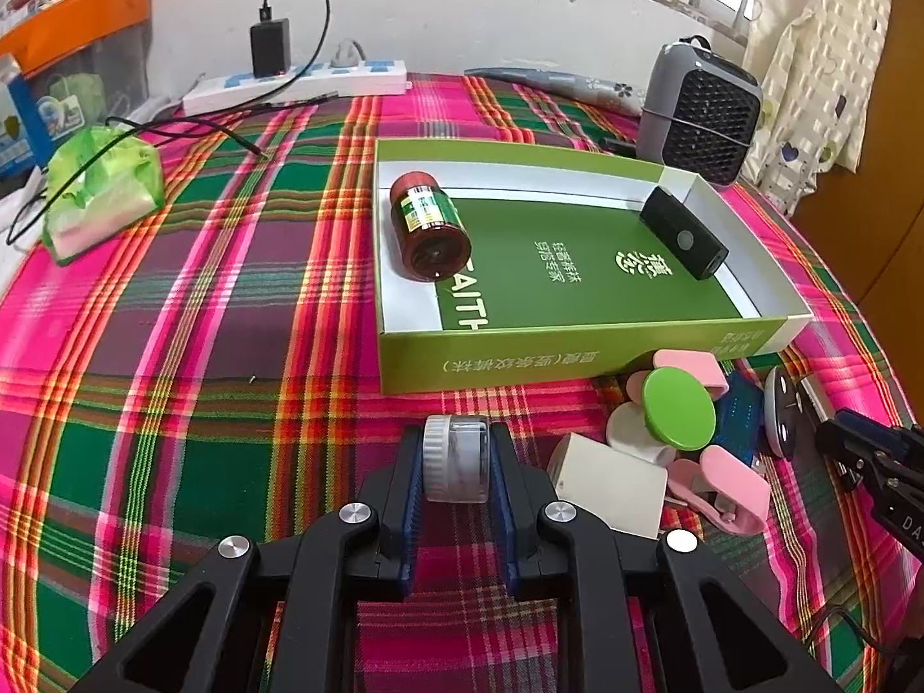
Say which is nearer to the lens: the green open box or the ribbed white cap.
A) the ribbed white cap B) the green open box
A)
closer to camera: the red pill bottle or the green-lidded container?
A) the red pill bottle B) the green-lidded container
B)
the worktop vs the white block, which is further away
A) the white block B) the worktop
B)
